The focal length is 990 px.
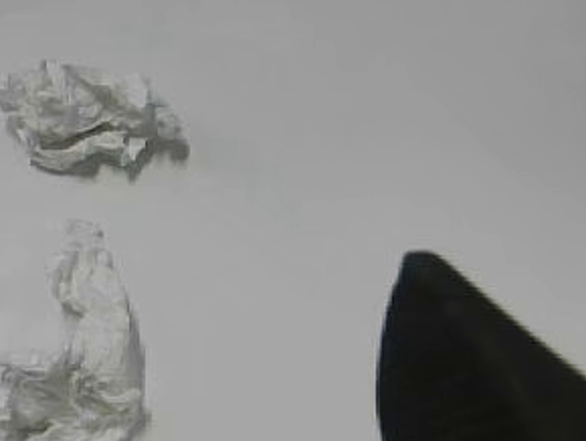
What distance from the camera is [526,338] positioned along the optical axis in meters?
0.103

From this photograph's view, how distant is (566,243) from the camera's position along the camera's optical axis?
374mm

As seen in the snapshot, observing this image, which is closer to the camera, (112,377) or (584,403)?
(584,403)

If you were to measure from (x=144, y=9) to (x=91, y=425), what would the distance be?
0.183m

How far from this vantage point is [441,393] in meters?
0.105

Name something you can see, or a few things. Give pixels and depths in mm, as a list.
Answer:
- long wad (71, 371): 300 mm

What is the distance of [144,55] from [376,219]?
11.5 centimetres

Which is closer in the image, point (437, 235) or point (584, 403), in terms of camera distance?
point (584, 403)

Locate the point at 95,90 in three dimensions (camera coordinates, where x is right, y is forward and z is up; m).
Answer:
(-0.073, 0.360, 0.048)

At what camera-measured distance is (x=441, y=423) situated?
10.6 centimetres

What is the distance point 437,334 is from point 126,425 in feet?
0.729

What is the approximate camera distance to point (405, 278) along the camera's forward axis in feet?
0.379

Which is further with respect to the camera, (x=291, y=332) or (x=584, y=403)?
(x=291, y=332)

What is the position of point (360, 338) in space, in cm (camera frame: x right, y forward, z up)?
(2.2, 34.2, -3.9)

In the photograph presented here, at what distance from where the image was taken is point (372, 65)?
40.9 centimetres

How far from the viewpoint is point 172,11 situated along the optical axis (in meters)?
0.411

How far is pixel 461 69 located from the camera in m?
0.413

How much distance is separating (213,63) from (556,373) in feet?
1.039
